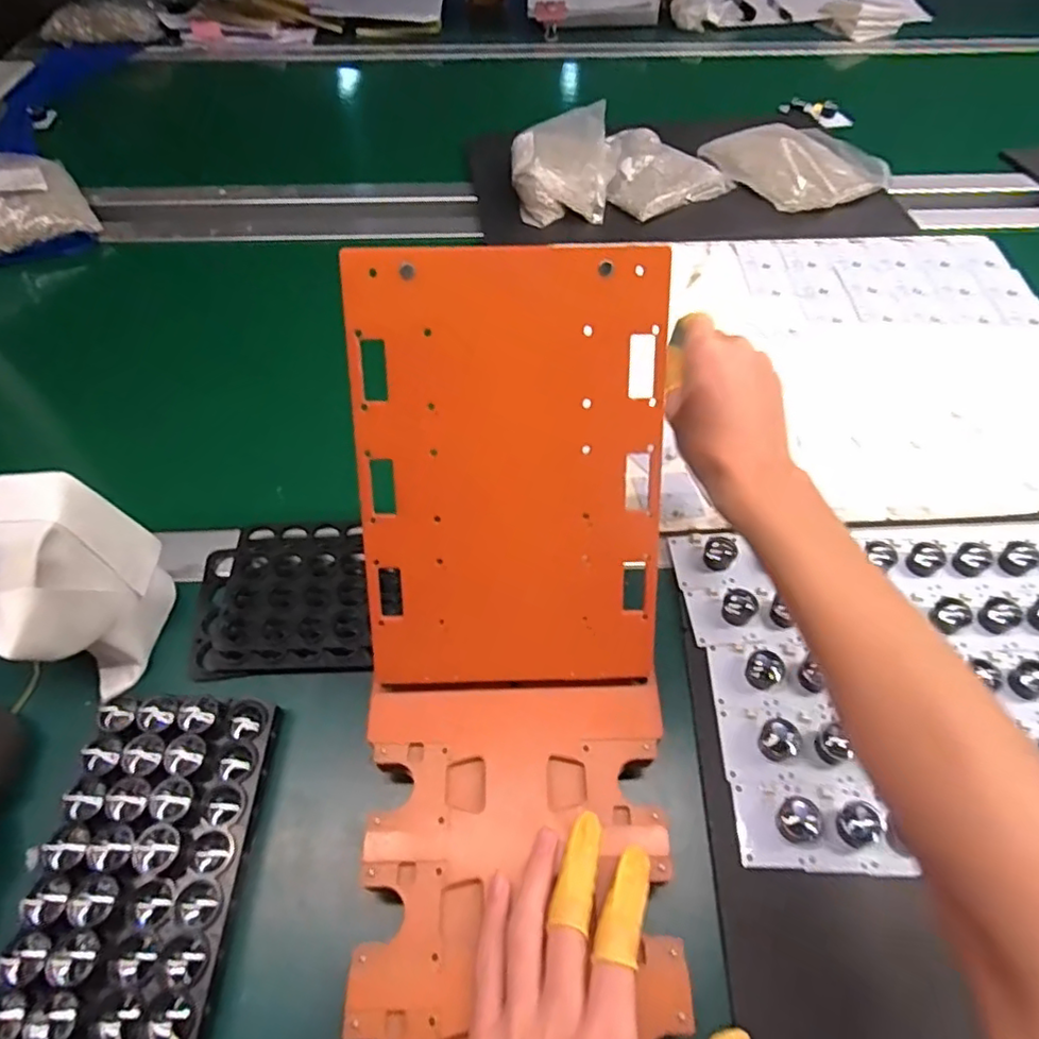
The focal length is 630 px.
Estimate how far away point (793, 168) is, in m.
0.753
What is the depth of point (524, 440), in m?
0.333
